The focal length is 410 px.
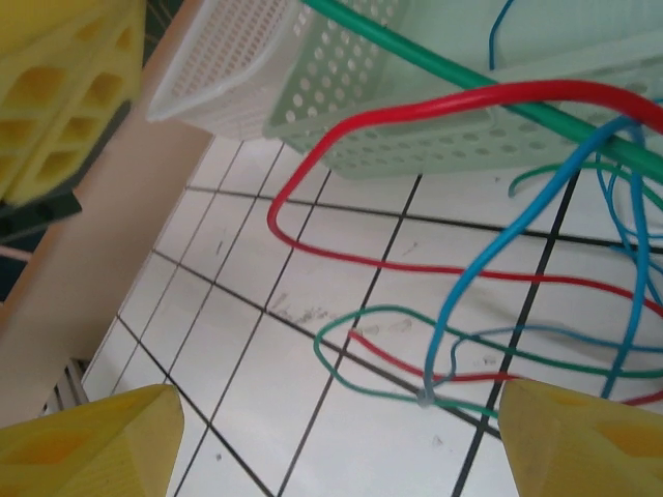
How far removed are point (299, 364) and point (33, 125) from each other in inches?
9.30

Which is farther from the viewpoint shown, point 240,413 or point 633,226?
point 240,413

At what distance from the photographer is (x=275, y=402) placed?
28.8 cm

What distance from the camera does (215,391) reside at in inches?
13.28

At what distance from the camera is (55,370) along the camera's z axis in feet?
1.940

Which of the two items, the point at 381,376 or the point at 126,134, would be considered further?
the point at 126,134

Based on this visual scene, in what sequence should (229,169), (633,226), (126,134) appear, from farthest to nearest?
(126,134) > (229,169) > (633,226)

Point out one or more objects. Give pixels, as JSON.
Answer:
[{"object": "green cable", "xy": [456, 68]}, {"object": "cables", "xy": [461, 290]}]

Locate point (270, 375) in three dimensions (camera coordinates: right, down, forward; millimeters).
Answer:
(-45, 90, 302)

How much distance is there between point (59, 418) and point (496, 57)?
0.311 metres

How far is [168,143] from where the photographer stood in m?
0.627

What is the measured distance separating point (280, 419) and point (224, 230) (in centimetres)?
23.5

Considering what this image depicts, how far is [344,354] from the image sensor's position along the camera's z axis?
0.264m

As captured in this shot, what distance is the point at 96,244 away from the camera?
1.945 ft

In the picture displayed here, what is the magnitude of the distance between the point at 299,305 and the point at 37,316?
466mm

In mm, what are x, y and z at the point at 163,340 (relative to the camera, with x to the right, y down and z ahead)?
(-180, 94, 437)

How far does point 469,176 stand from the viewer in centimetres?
25.6

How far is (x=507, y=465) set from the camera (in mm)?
177
